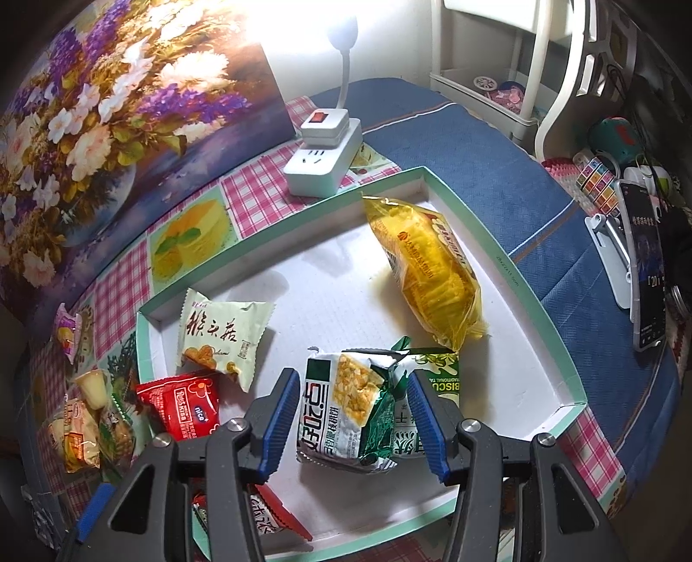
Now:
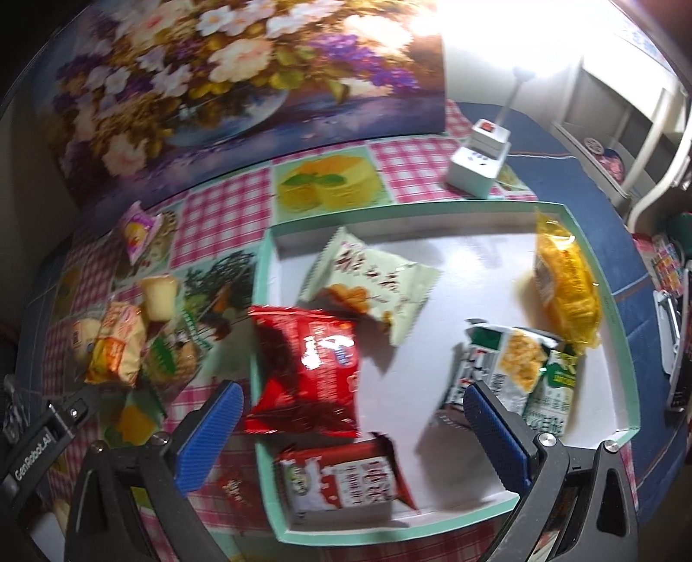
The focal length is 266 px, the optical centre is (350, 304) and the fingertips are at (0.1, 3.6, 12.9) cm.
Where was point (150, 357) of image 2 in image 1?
[100, 440]
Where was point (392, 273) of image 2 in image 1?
[230, 322]
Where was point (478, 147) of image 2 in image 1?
[314, 143]
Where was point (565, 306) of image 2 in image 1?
[419, 300]
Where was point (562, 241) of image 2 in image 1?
[400, 221]
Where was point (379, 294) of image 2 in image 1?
[220, 348]
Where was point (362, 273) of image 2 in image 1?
[205, 332]
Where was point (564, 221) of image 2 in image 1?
[430, 185]
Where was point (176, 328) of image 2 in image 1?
[109, 412]
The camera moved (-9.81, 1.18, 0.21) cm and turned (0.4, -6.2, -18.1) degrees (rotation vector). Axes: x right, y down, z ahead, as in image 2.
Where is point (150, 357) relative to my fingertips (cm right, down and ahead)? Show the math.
In image 1: (100, 440)
Lens distortion: too large to triangulate
Depth by eye ≈ 17.6 cm
Right of the camera ≈ -17.1 cm
Down from the camera ≈ 4.5 cm
From the fingertips = (right, down, depth) − fingertips = (-17.1, 4.5, 17.6) − (0.1, 3.6, 12.9) = (-17.2, 0.9, 4.7) cm
If I closed now, would that point be between the fingertips? no
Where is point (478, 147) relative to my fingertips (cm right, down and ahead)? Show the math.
In image 1: (314, 143)
Lens distortion: too large to triangulate
Depth by eye ≈ 22.5 cm
Right of the camera ≈ 13.7 cm
Down from the camera ≈ -16.8 cm
From the fingertips = (right, down, depth) − fingertips = (13.7, -16.8, 22.5) − (0.1, 3.6, 12.9) = (13.6, -20.4, 9.6) cm
If I closed now, would that point be between the fingertips? no
